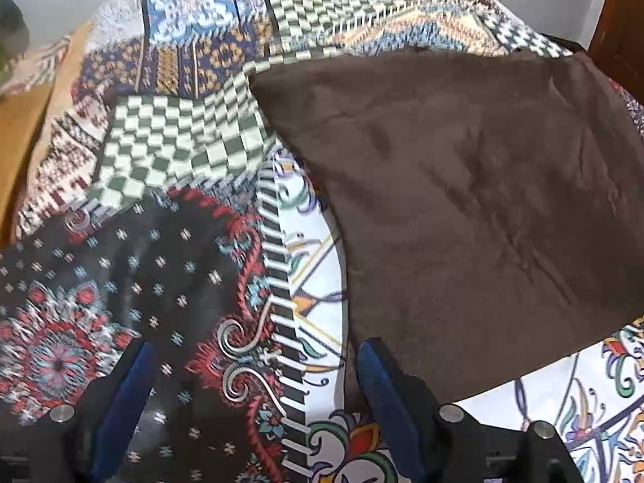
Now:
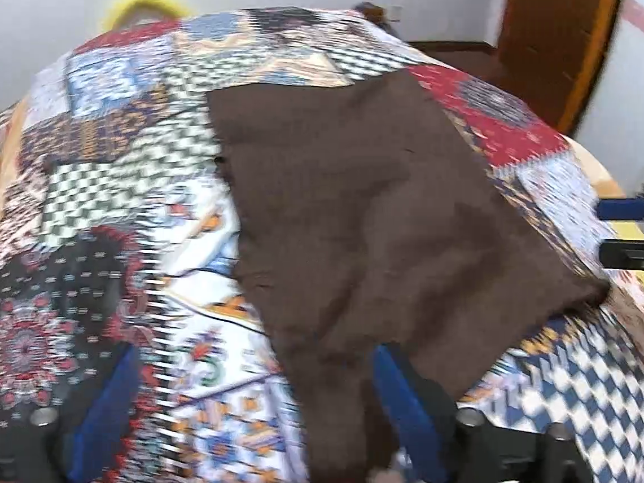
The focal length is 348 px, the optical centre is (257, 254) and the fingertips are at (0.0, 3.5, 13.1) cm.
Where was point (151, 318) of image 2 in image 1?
[272, 360]
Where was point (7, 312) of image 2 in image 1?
[36, 303]
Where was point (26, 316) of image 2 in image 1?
[64, 315]
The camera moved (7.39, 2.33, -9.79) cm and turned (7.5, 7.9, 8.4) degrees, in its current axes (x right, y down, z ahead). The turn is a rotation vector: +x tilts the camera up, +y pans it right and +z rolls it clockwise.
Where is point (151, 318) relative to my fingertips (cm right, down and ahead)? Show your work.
In image 1: (272, 360)
Lens distortion: small
Corrected for the turn = (272, 360) rotated by (-7.5, -7.9, -8.4) degrees = (243, 412)
Parallax in y = 412 - 318 = 94 px
Pixels from centre = 412 - 254 = 158 px
Depth = (focal length * move down - pixels from centre * move ahead) / parallax = (348 * 2.33 - 158 * (-9.79)) / 94 = (810.84 - (-1546.82)) / 94 = 2357.66 / 94 = 25.1 cm
Right of the camera ≈ -8.0 cm
Down from the camera ≈ 4.8 cm
Offset = (right, down, depth) - fingertips = (-8.0, 4.8, 25.1) - (0.0, 3.5, 13.1) = (-8.0, 1.3, 12.0) cm
Would closing now pinch that exact spot? no
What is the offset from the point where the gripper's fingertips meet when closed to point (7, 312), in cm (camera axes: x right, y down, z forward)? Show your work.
In image 1: (36, 303)
Lens distortion: significant, but it mostly cancels in the depth
Corrected for the turn = (36, 303) rotated by (-7.5, -7.9, -8.4) degrees = (-33, 399)
Parallax in y = 399 - 312 = 87 px
Pixels from centre = 399 - 254 = 145 px
Depth = (focal length * move down - pixels from centre * move ahead) / parallax = (348 * 2.33 - 145 * (-9.79)) / 87 = (810.84 - (-1419.55)) / 87 = 2230.39 / 87 = 25.6 cm
Right of the camera ≈ -23.0 cm
Down from the camera ≈ 5.3 cm
Offset = (right, down, depth) - fingertips = (-23.0, 5.3, 25.6) - (0.0, 3.5, 13.1) = (-23.0, 1.8, 12.5) cm
Would closing now pinch that exact spot? no
